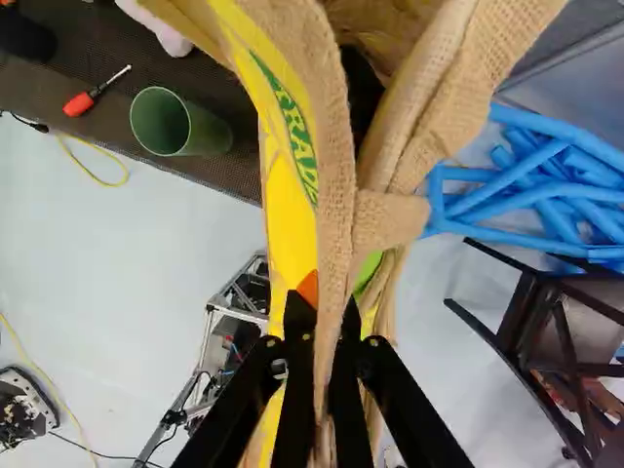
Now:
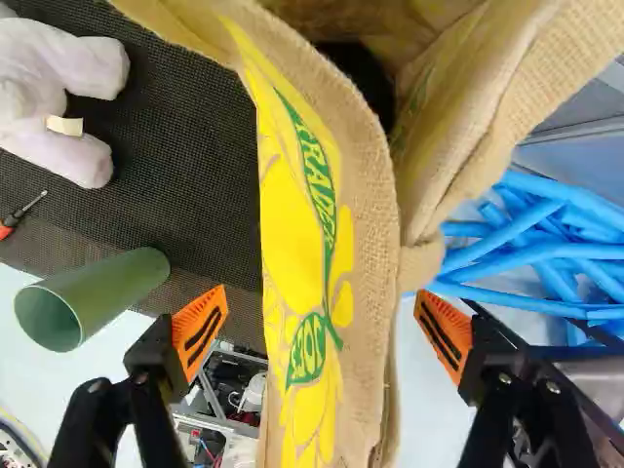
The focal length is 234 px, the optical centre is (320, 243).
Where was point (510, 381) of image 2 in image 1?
on the gripper
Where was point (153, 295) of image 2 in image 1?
[215, 166]
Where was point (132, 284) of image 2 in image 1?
[213, 127]
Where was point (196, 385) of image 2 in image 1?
[231, 293]
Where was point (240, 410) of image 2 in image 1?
hidden
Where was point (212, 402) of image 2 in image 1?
[246, 302]
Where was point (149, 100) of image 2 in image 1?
out of view
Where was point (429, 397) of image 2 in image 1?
[434, 343]
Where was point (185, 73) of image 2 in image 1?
out of view
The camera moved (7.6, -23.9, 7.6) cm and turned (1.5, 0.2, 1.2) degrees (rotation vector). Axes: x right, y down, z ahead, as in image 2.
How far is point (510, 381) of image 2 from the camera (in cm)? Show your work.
Same point in image 1: it moves with the camera, so can't triangulate
Depth by eye ≈ 10.4 cm
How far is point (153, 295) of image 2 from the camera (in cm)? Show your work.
Same point in image 1: (215, 166)
Lens distortion: small
Corrected for the turn = (215, 166) rotated by (-1.5, -0.2, -1.2) degrees = (213, 175)
Parallax in y = 175 - 295 = -120 px
Pixels from centre = 175 - 243 = -68 px
Depth = (focal length × move down - pixels from centre × move ahead) / parallax = (234 × (-23.9) - (-68) × 7.6) / (-120) = (-5592.6 - (-516.8)) / (-120) = -5075.8 / (-120) = 42.3 cm
